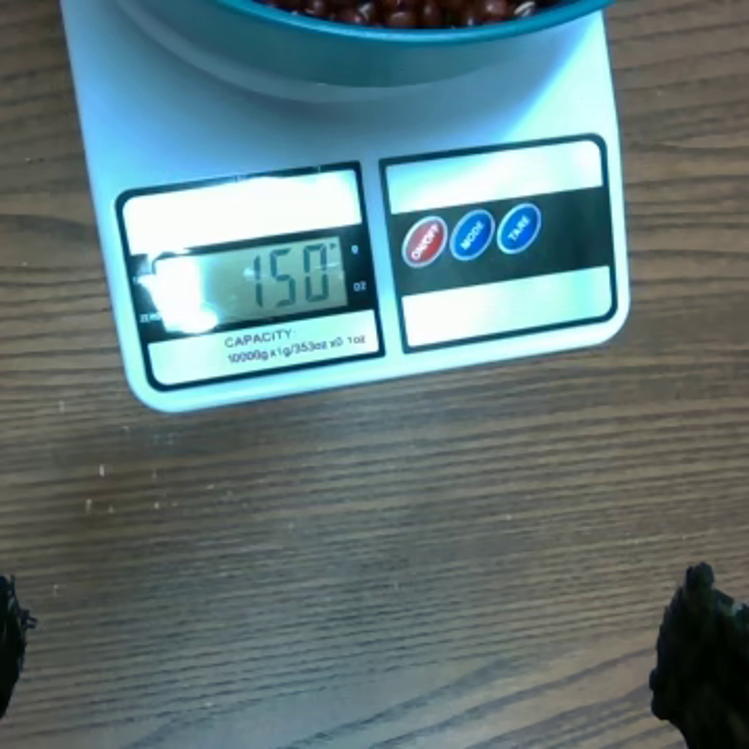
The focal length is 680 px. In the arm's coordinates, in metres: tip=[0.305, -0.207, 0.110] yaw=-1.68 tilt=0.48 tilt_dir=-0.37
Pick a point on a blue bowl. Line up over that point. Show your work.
Blue bowl: pixel (288, 44)
Going straight down, the gripper lands at: (298, 486)
Error right in the image ~ -0.008 m
Error up in the image ~ 0.094 m
Image right, in the arm's axes = (cos(yaw), sin(yaw)) = (cos(-1.68), sin(-1.68)) = (-0.109, -0.994)
Image up, in the arm's axes = (-sin(yaw), cos(yaw)) = (0.994, -0.109)
Move = error right * image right + error up * image up = -0.008 * (-0.109, -0.994) + 0.094 * (0.994, -0.109) = (0.094, -0.002) m
Target = tip + move = (0.305, -0.207) + (0.094, -0.002) = (0.399, -0.209) m
Distance to move = sqrt(0.094**2 + (-0.002)**2) = 0.094 m
Lined up before moving (within 0.02 m)? 0.094 >= 0.02, so no
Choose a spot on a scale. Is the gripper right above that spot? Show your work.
Scale: pixel (360, 236)
Going straight down, the gripper lands at: (298, 486)
Error right in the image ~ 0.015 m
Error up in the image ~ 0.074 m
Image right, in the arm's axes = (cos(yaw), sin(yaw)) = (cos(-1.68), sin(-1.68)) = (-0.109, -0.994)
Image up, in the arm's axes = (-sin(yaw), cos(yaw)) = (0.994, -0.109)
Move = error right * image right + error up * image up = 0.015 * (-0.109, -0.994) + 0.074 * (0.994, -0.109) = (0.072, -0.023) m
Target = tip + move = (0.305, -0.207) + (0.072, -0.023) = (0.377, -0.230) m
Distance to move = sqrt(0.072**2 + (-0.023)**2) = 0.076 m
Lined up (within 0.02 m)? 0.076 >= 0.02, so no
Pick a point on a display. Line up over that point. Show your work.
Display: pixel (269, 281)
Going straight down, the gripper lands at: (298, 486)
Error right in the image ~ -0.011 m
Error up in the image ~ 0.061 m
Image right, in the arm's axes = (cos(yaw), sin(yaw)) = (cos(-1.68), sin(-1.68)) = (-0.109, -0.994)
Image up, in the arm's axes = (-sin(yaw), cos(yaw)) = (0.994, -0.109)
Move = error right * image right + error up * image up = -0.011 * (-0.109, -0.994) + 0.061 * (0.994, -0.109) = (0.062, 0.004) m
Target = tip + move = (0.305, -0.207) + (0.062, 0.004) = (0.367, -0.203) m
Distance to move = sqrt(0.062**2 + 0.004**2) = 0.062 m
Lined up before moving (within 0.02 m)? 0.062 >= 0.02, so no
